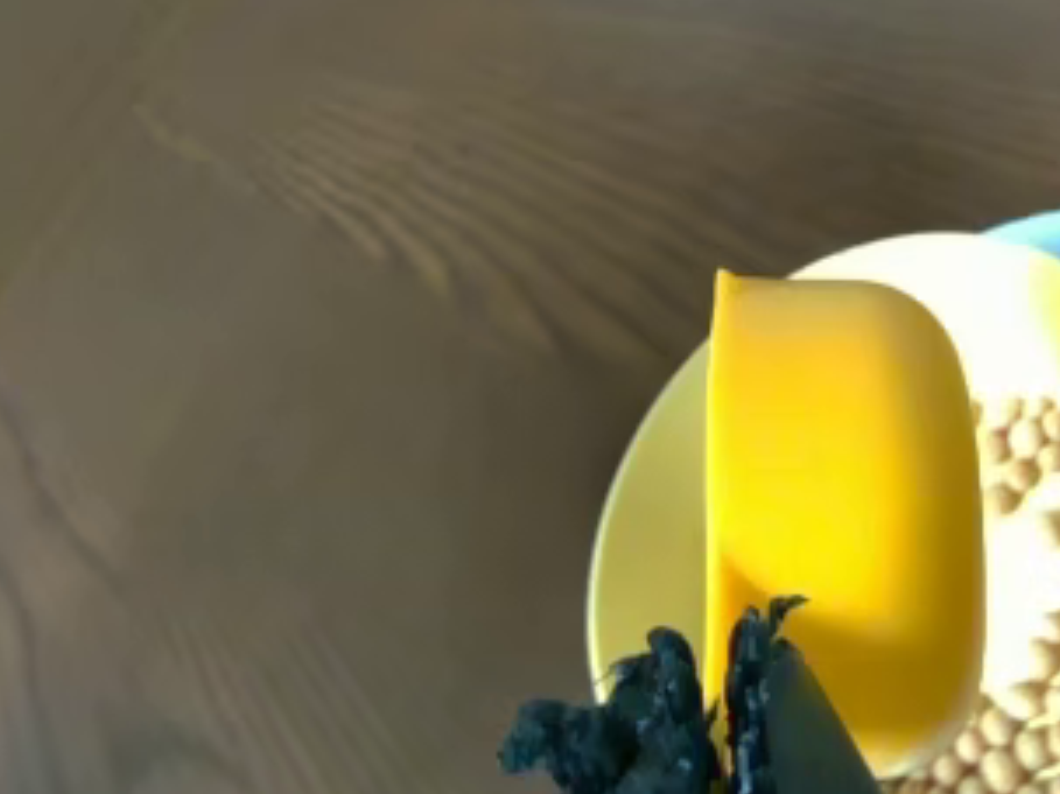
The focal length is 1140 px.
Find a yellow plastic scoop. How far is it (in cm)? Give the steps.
Position in the image: (844, 470)
Edges: (709, 523), (982, 527)
Size in pixels = sqrt((982 - 709)**2 + (527 - 523)**2) = 273 px
True size ~ 3.0 cm
Depth = focal length * true size / size in pixels = 1140 * 3.0 / 273 = 12.5 cm
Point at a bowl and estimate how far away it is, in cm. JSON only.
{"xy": [1054, 341], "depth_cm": 21.8}
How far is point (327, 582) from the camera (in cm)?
42.0
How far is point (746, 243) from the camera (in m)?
0.374
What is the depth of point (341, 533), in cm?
42.9
